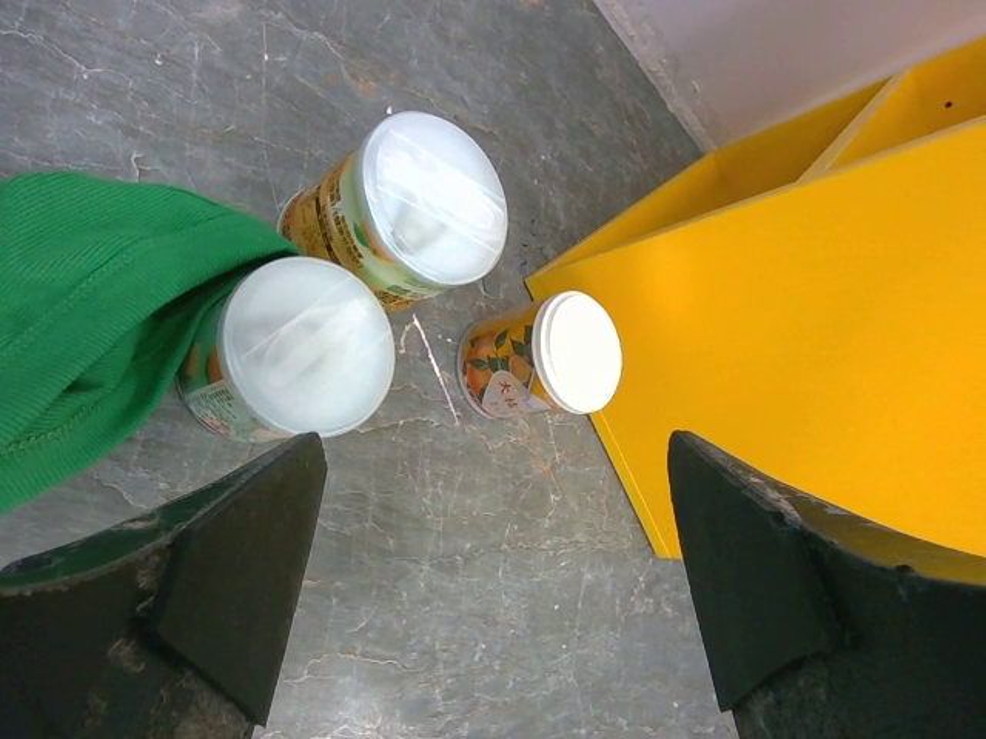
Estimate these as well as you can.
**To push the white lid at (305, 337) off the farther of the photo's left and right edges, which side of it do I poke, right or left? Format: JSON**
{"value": "left"}

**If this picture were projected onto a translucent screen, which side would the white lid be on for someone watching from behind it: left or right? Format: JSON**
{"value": "right"}

